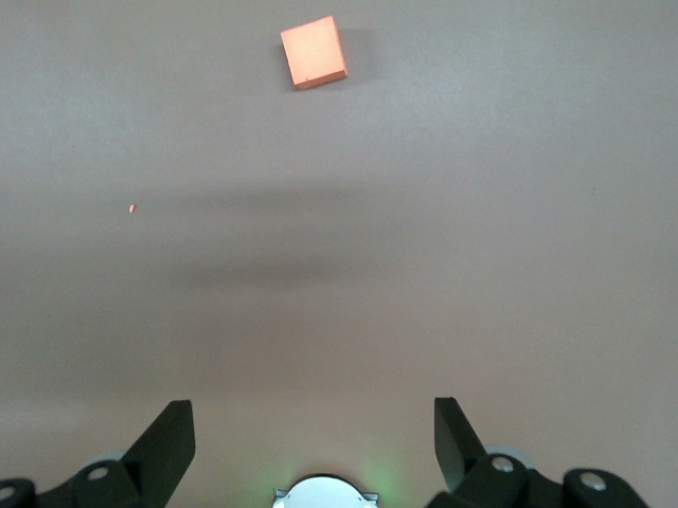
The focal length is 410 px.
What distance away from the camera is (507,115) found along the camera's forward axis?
523 mm

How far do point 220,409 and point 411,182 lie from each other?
1.558 ft

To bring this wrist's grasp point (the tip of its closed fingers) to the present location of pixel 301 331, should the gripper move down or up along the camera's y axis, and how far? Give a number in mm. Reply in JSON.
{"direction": "down", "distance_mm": 56}

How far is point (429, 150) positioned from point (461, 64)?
0.112 meters

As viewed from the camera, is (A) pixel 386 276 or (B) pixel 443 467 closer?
(B) pixel 443 467

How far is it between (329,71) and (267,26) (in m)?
0.112

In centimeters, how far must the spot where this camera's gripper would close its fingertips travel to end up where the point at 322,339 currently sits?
46.8

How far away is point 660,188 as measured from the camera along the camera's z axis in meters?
0.532

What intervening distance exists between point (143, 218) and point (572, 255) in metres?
0.613

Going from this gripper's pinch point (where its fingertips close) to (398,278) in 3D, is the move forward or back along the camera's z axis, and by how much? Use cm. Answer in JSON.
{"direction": "forward", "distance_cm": 42.8}

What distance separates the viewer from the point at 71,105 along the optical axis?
562 millimetres

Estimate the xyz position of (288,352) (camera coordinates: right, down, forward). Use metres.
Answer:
(-0.082, 0.151, 0.638)

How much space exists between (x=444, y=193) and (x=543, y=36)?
0.220 metres

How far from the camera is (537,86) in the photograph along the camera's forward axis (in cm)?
51.0

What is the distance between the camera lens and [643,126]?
0.513 m

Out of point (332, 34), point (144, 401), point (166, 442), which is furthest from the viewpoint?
point (144, 401)

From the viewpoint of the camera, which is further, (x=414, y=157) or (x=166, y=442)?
(x=414, y=157)

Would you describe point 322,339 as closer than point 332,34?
No

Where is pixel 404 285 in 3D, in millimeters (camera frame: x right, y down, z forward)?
(90, 43, 594)

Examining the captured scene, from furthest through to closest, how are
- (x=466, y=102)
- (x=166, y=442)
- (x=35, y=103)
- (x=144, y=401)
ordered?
(x=144, y=401)
(x=35, y=103)
(x=466, y=102)
(x=166, y=442)

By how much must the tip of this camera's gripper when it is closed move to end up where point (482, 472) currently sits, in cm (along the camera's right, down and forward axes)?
(4.6, -0.5, -6.2)

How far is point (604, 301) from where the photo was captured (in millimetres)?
578

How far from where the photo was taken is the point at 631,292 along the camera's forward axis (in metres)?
0.571

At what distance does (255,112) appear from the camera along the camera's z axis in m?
0.547

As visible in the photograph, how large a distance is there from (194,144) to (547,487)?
568mm

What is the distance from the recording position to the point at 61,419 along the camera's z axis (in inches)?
27.79

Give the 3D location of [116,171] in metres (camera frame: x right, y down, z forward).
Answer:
(-0.323, -0.120, 0.582)
